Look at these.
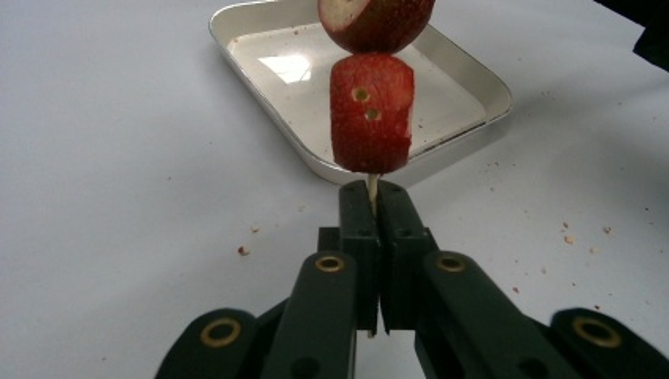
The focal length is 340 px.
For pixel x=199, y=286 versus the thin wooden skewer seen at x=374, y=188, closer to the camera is the thin wooden skewer seen at x=374, y=188.
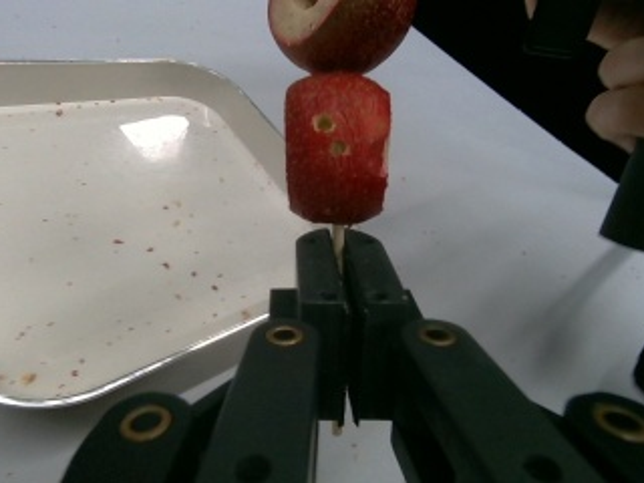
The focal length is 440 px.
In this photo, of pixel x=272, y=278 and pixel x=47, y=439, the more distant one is pixel x=272, y=278.
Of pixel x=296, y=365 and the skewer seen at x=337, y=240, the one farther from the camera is the skewer seen at x=337, y=240.
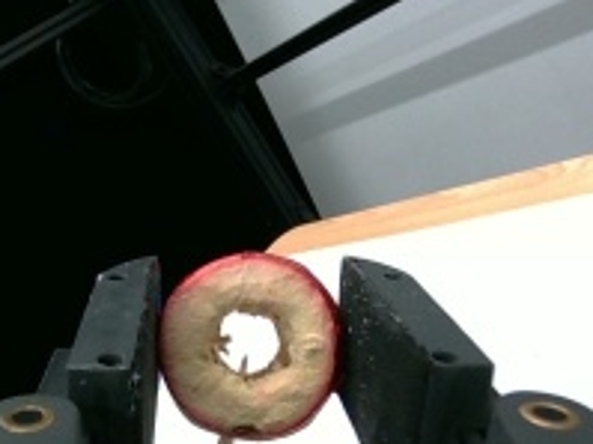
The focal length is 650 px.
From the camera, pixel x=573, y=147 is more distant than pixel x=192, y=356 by one hundred forty-five centimetres.
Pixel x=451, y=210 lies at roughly fifty-one centimetres from the camera.
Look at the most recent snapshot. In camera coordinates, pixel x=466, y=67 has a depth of one hundred fifty-six centimetres.
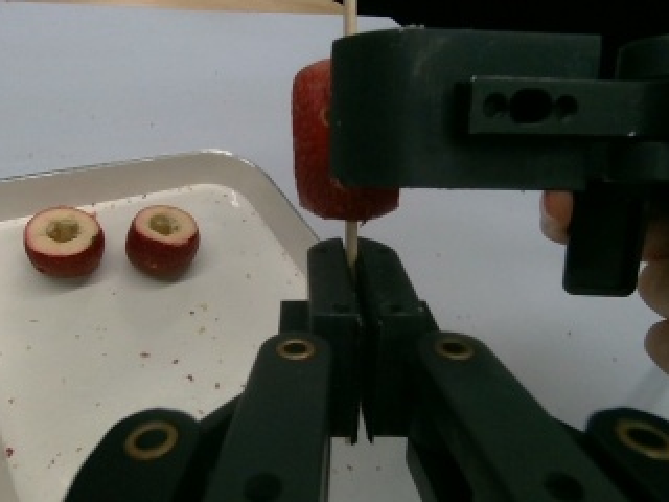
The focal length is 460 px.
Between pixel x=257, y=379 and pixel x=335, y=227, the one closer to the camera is pixel x=257, y=379.
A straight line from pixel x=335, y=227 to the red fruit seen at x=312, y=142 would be eighteen centimetres long.
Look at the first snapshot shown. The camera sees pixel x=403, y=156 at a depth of nine centimetres.
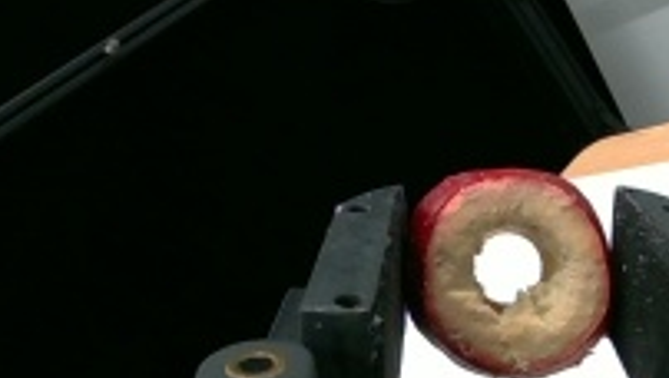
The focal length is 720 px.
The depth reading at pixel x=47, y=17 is one hundred sixteen centimetres.
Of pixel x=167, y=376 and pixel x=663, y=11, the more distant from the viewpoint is pixel x=663, y=11.
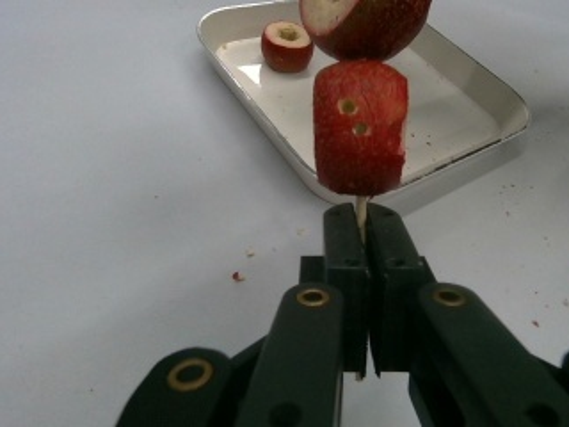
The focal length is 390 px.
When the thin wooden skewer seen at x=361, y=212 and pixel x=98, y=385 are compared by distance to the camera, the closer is the thin wooden skewer seen at x=361, y=212.
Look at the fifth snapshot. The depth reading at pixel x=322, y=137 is one hundred thirty-two centimetres.
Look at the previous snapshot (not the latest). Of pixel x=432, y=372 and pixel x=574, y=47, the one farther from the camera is pixel x=574, y=47.
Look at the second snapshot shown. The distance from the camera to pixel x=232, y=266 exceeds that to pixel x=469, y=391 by eleven centimetres.
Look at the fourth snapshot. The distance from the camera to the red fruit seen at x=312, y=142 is eight centimetres.
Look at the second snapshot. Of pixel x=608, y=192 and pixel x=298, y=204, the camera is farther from pixel x=608, y=192.
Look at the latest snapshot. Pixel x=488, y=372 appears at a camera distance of five centimetres.
